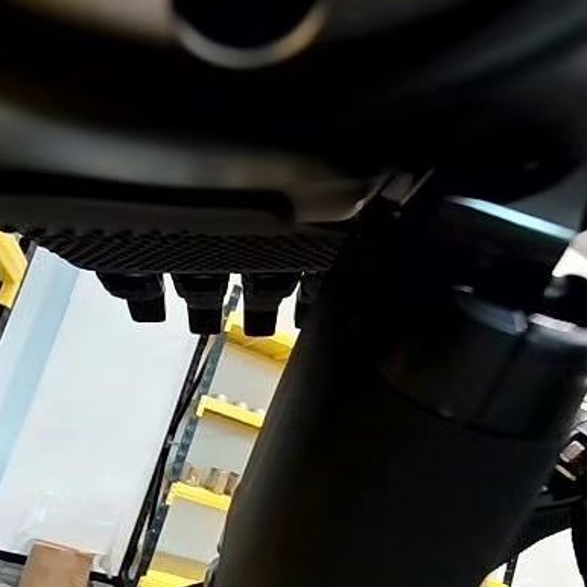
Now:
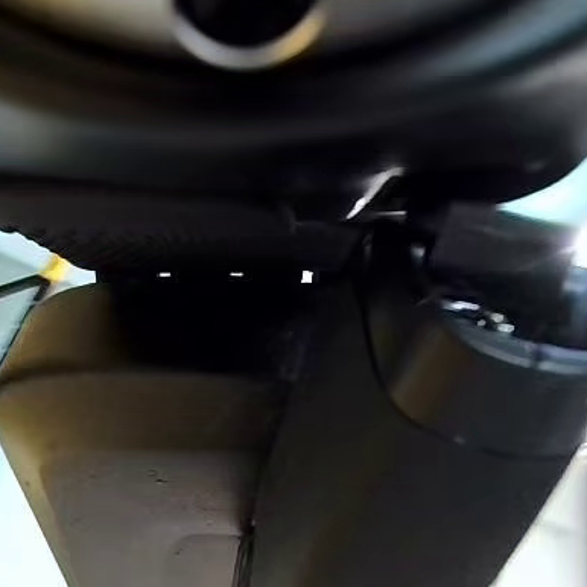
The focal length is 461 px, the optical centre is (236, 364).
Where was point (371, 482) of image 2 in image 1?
on the gripper
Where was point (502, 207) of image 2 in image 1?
moved
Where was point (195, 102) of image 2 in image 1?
on the gripper
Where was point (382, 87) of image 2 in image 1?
on the gripper
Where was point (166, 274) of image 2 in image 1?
on the gripper
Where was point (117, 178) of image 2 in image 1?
on the gripper
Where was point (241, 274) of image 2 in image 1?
on the gripper
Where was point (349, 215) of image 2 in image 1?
on the gripper
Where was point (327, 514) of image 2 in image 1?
on the gripper
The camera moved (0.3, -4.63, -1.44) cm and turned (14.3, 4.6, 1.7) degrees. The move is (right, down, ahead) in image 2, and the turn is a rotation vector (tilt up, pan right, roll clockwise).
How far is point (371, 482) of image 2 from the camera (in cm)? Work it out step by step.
Match in image 1: it moves with the camera, so can't triangulate
Estimated depth: about 6.3 cm
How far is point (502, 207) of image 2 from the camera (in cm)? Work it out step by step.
Match in image 1: it moved, so can't triangulate
Estimated depth: about 5.1 cm
